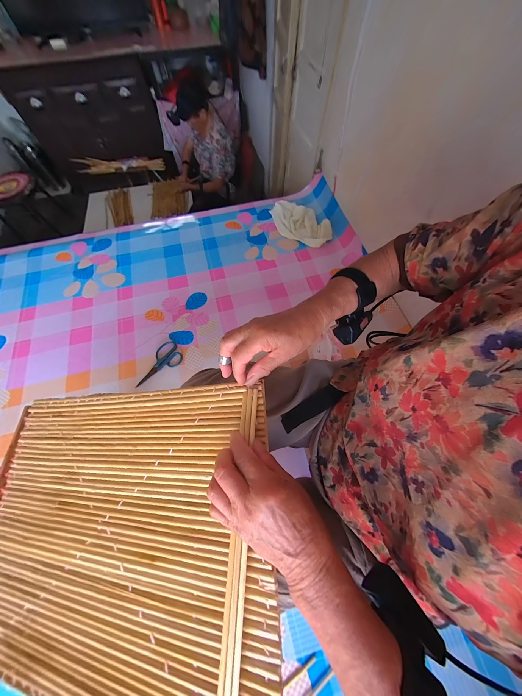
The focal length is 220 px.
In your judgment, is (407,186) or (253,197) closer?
(407,186)

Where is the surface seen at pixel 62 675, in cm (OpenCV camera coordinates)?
(-22.4, 37.0, 24.8)

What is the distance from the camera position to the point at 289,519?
0.195 metres

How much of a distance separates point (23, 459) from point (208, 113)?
177.5cm

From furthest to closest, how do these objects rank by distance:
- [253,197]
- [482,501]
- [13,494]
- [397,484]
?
1. [253,197]
2. [13,494]
3. [397,484]
4. [482,501]

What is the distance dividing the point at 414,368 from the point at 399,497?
134 millimetres

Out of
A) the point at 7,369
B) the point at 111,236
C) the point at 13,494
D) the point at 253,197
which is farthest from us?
the point at 253,197

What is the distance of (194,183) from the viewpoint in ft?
5.083

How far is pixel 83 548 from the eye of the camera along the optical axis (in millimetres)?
291

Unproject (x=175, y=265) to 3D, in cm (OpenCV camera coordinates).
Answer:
(-33.8, -32.6, 87.1)

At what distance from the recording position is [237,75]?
1453mm

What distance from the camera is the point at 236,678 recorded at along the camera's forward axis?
0.201 m

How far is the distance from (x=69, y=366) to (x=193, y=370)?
15.91 inches

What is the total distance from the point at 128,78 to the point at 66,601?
2374mm

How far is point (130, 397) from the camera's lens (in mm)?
350

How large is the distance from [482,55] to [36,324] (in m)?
1.235

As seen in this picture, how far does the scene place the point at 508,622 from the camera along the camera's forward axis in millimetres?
144

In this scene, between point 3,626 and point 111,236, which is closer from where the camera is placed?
point 3,626

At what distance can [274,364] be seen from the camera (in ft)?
0.868

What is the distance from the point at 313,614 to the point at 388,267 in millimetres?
375

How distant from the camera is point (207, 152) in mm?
1406

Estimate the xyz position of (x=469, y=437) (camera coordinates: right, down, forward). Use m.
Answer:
(0.161, 0.069, 0.169)

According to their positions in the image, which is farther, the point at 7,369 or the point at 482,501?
the point at 7,369
